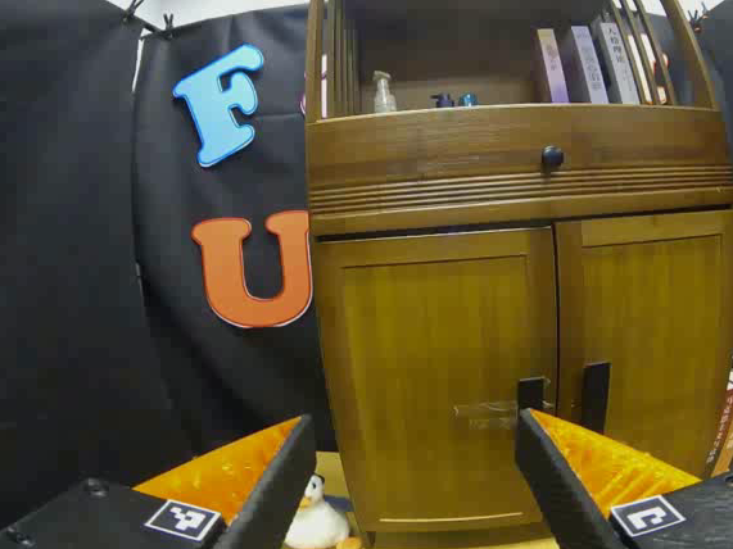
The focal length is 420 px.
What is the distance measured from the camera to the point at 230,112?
2.950 ft

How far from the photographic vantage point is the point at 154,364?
2.948 feet

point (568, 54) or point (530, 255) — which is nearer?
point (530, 255)

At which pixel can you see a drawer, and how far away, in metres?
[524, 152], 0.403 metres

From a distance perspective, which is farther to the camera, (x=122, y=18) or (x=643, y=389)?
(x=122, y=18)

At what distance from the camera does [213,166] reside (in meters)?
0.916

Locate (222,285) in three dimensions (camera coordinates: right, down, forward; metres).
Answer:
(-0.342, 0.034, 0.934)

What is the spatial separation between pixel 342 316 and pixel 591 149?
351mm

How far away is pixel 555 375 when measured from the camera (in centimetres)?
41.9

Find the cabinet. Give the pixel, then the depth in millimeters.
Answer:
[524, 222], 410 millimeters

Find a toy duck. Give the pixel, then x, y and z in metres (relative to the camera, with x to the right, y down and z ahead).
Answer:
[319,523], at (-0.086, 0.428, 0.512)

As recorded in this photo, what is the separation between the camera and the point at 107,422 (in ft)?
2.391

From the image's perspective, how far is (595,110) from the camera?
38.5cm

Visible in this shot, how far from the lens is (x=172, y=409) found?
0.921 meters

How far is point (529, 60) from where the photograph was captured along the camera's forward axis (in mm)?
677

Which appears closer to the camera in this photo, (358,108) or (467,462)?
(467,462)

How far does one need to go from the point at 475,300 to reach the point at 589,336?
0.145 meters

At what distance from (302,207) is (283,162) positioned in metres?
0.130

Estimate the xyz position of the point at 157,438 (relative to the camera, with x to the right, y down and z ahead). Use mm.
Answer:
(-528, 464, 852)

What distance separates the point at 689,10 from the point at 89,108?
1747mm
